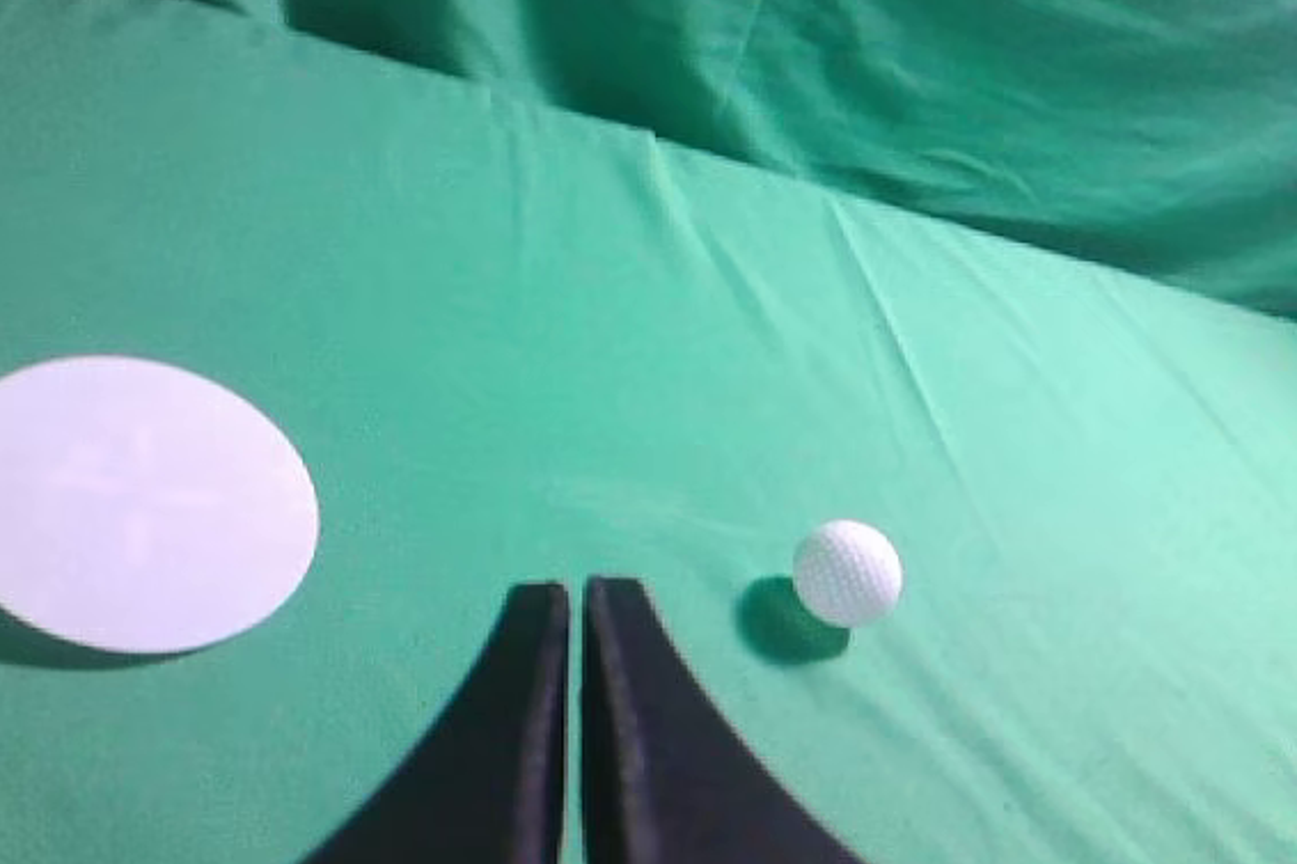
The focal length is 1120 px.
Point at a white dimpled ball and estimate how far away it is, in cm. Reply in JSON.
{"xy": [846, 562], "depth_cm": 41.3}
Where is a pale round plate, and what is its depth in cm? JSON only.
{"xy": [118, 498], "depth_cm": 36.1}
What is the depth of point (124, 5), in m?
0.632
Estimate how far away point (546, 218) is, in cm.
61.2
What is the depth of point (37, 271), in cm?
43.9
